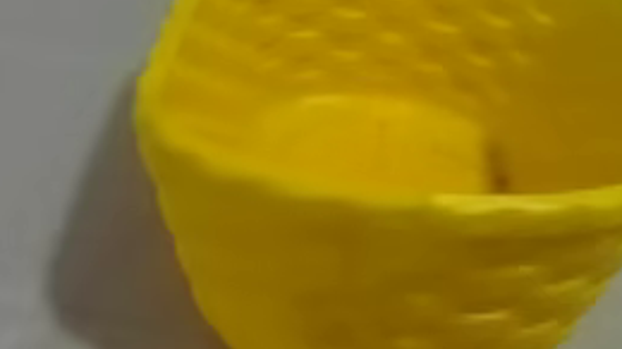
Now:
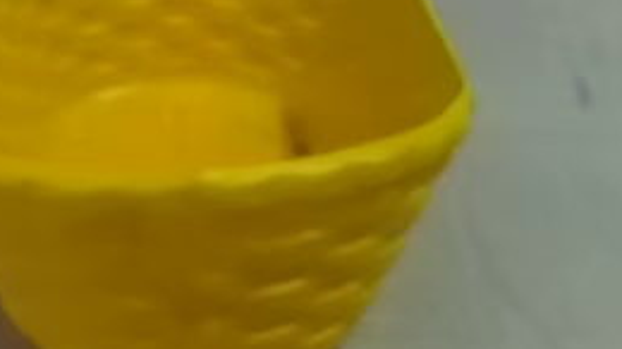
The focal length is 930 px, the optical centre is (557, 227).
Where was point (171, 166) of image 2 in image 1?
[370, 180]
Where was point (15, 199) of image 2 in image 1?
[236, 194]
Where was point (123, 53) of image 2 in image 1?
[332, 63]
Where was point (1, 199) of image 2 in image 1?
[221, 192]
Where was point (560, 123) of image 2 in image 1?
out of view
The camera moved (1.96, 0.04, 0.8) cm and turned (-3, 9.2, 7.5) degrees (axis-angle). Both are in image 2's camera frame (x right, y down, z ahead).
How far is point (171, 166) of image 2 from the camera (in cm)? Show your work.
In image 1: (370, 180)
Lens distortion: too large to triangulate
Estimated depth ≈ 41.0 cm
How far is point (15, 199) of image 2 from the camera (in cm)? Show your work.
In image 1: (236, 194)
Lens distortion: too large to triangulate
Estimated depth ≈ 22.9 cm
